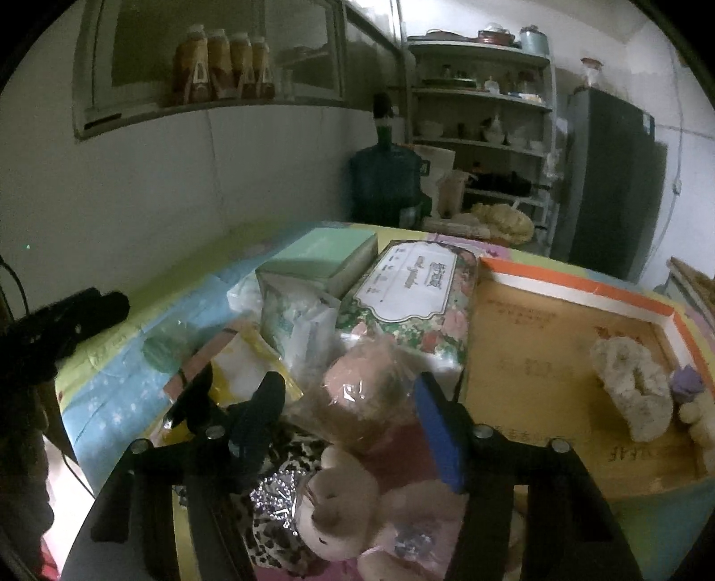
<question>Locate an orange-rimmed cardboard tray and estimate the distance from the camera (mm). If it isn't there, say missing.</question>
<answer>[576, 286], 220 millimeters</answer>
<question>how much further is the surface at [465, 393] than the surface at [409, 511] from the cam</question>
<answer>Along the optical axis, the surface at [465, 393] is offset behind the surface at [409, 511] by 76 millimeters.</answer>
